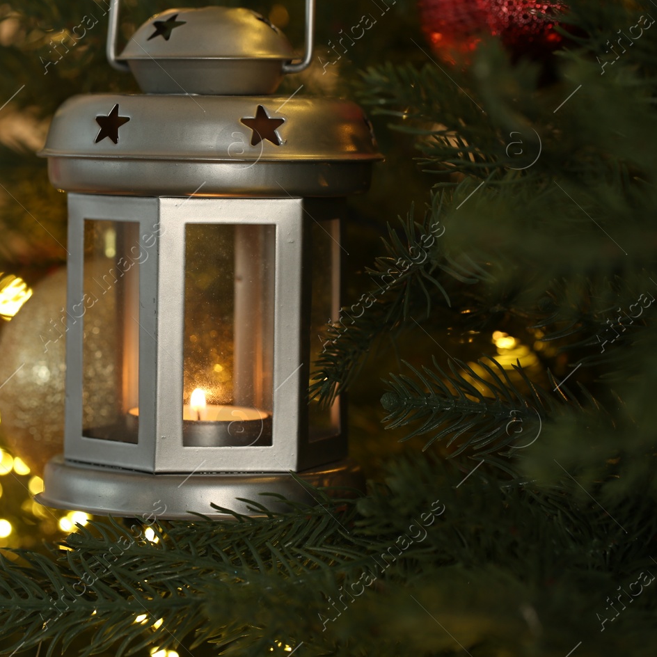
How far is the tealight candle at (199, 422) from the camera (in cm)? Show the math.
Endpoints: (126, 423), (271, 427)
Actual span: about 3.8 cm
Span in the image = sqrt((271 - 126)^2 + (427 - 423)^2) = 145 px
Focal length: about 2950 px
Depth = focal length * actual span / span in the image = 2950 * 3.8 / 145 = 77.3 cm
